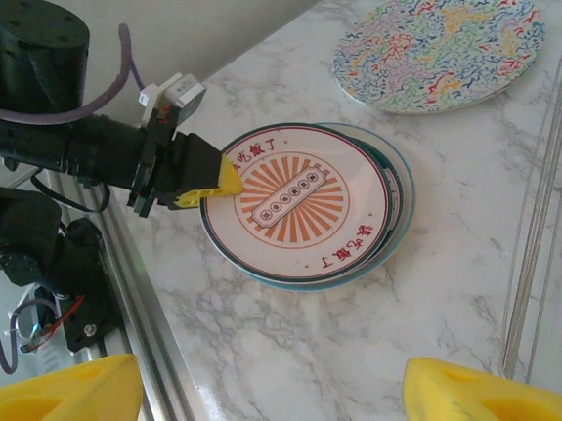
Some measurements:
Tool tip moves 0.26 m along its heading. Still short of the dish rack at [541, 326] afterwards?
no
can u tell if the dish rack at [541, 326] is left or right of gripper
Right, judging by the image.
